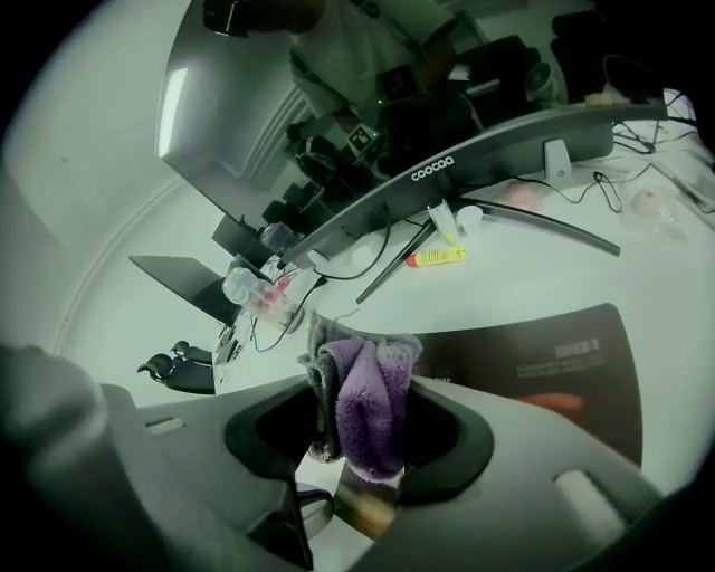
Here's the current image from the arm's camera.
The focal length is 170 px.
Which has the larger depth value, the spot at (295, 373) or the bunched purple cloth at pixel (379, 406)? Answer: the spot at (295, 373)
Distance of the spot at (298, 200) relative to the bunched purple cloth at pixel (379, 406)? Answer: 243 millimetres
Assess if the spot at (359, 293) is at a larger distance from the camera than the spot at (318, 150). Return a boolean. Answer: true
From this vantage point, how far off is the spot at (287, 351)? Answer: 338 millimetres
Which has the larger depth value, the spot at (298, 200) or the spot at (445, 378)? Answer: the spot at (298, 200)
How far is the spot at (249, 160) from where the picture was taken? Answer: 164 millimetres
